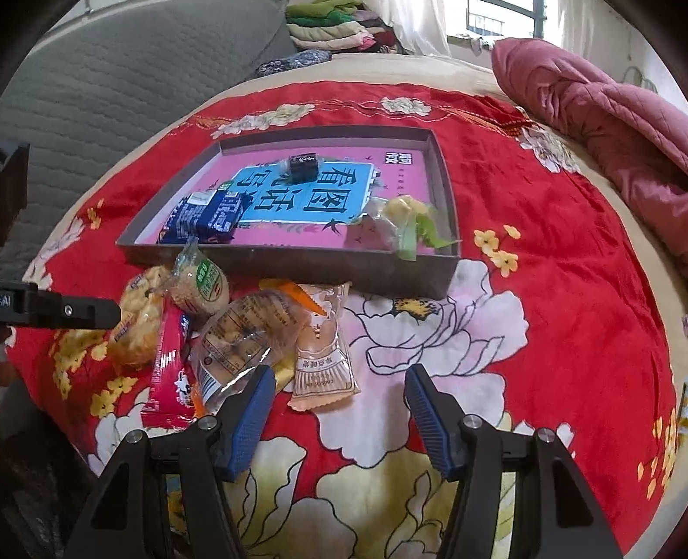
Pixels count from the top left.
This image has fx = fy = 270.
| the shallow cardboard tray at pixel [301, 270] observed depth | 7 inches. |
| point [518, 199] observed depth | 9 inches. |
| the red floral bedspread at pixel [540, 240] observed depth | 8 inches. |
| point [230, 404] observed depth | 3 inches. |
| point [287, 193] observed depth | 10 inches. |
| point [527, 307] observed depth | 6 inches. |
